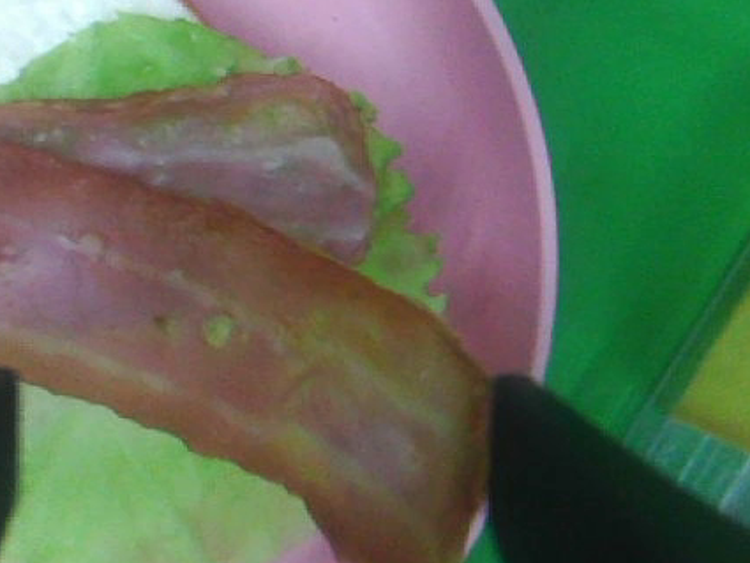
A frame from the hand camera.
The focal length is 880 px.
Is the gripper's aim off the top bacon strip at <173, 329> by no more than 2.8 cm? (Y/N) Y.
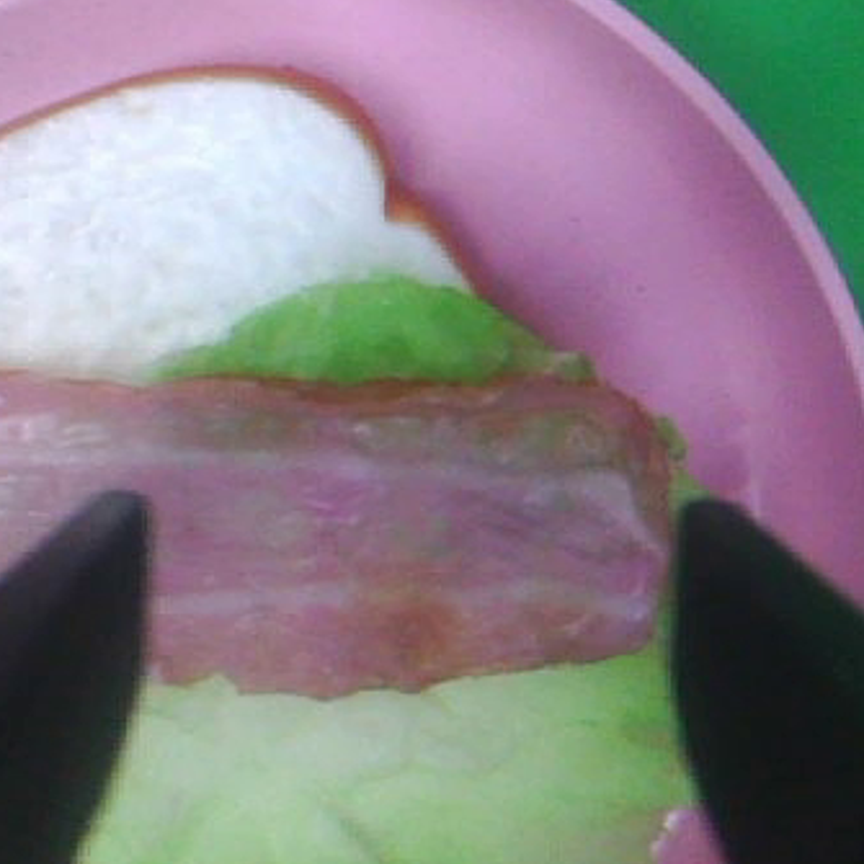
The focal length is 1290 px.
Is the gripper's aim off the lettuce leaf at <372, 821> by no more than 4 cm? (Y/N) N.
